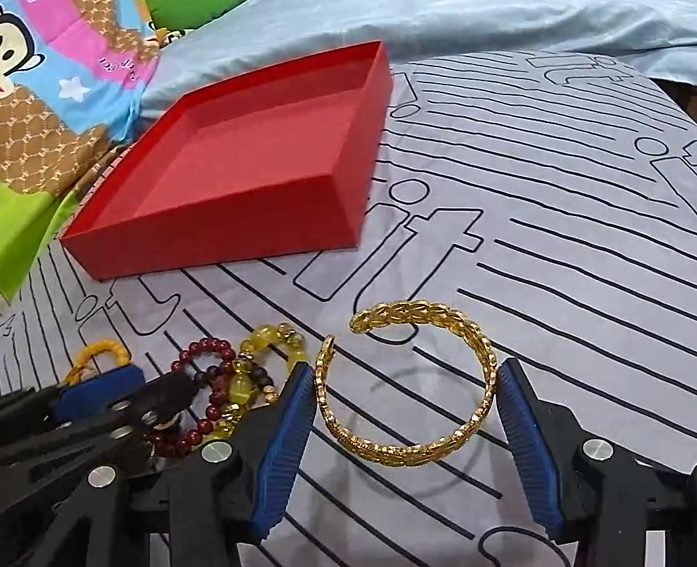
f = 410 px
Let me know the depth of the striped cloth seen at (604, 255).
A: 68.5 cm
B: 27.9 cm
C: 17.8 cm
D: 43.7 cm

C

From the camera's viewpoint, is the spot at (179, 429) closer in than the spot at (678, 356)?
A: No
B: Yes

A

Estimate how far from the lens the spot at (400, 368) is.
A: 38.0 cm
B: 17.8 cm

B

depth from camera for the spot at (636, 304)
A: 15.5 cm
B: 39.0 cm
C: 24.6 cm
D: 9.8 cm

A

How much farther from the camera is the spot at (222, 111) than the spot at (217, 468)?
A: 135.3 cm
B: 17.5 cm
C: 34.6 cm
D: 68.5 cm

C

